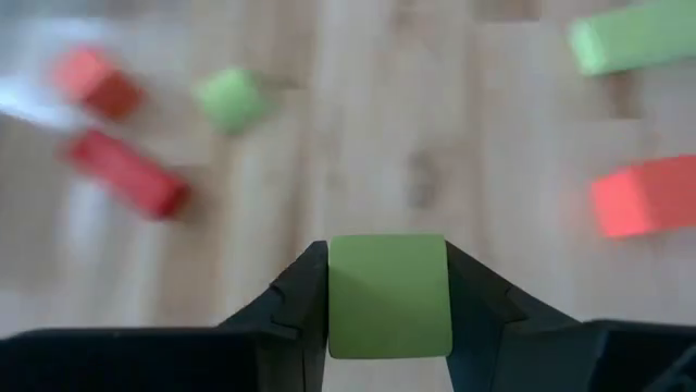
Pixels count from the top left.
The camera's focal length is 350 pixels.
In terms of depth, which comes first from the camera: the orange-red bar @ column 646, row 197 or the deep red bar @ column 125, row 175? the orange-red bar
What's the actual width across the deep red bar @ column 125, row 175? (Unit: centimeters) 2.7cm
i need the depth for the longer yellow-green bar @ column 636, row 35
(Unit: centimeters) 18.1cm
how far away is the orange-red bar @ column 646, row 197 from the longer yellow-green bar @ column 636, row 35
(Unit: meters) 0.094m
